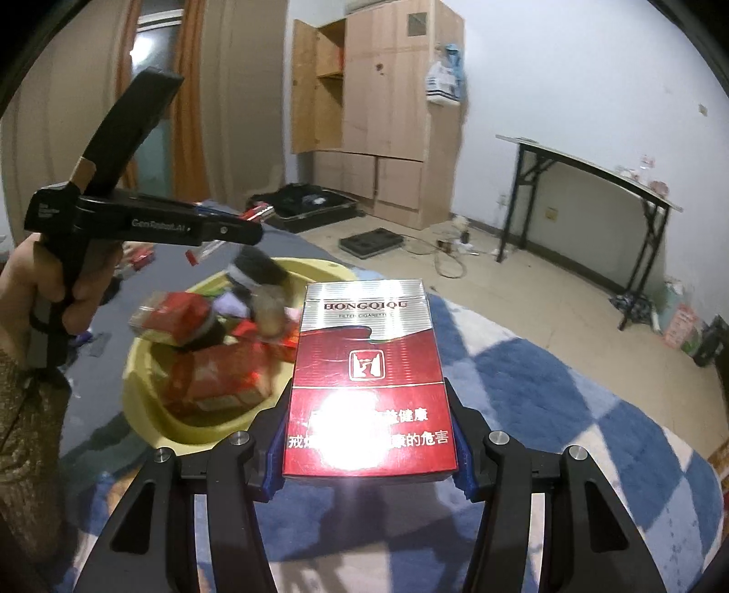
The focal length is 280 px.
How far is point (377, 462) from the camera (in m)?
0.082
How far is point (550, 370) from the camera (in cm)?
23.6
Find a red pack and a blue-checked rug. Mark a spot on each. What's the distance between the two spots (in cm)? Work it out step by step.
Red pack: pixel (368, 410), depth ≈ 9.5 cm
Blue-checked rug: pixel (406, 538), depth ≈ 14.0 cm
Offset across the image ≈ 11.5 cm
Depth offset = 14.0 - 9.5 = 4.5 cm
Distance = √(offset across the image² + depth offset²) = √(11.5² + 4.5²) = 12.3 cm
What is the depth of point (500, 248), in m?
1.398
